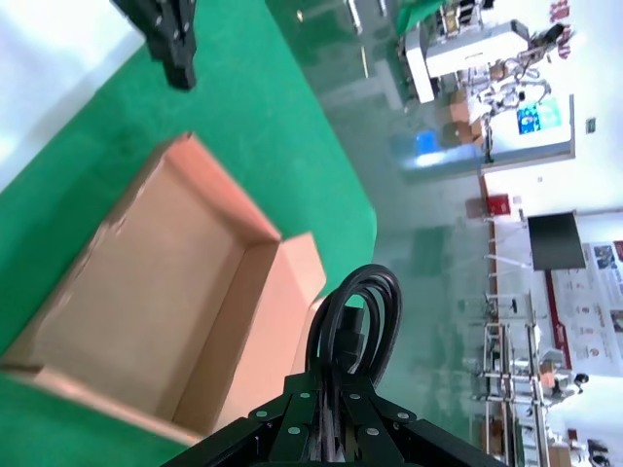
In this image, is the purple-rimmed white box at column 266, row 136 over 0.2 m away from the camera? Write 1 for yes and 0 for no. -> Not in this picture.
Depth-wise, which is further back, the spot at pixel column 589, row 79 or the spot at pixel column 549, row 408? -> spot at pixel column 589, row 79
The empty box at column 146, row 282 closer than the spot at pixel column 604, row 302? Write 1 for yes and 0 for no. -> 1
